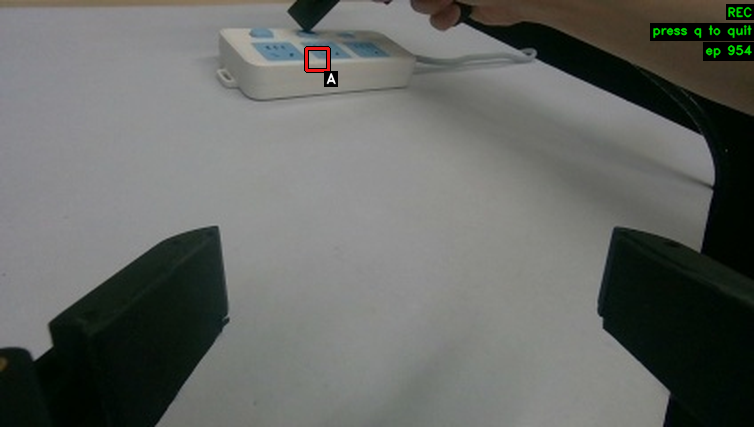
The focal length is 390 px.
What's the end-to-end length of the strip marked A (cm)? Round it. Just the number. 17
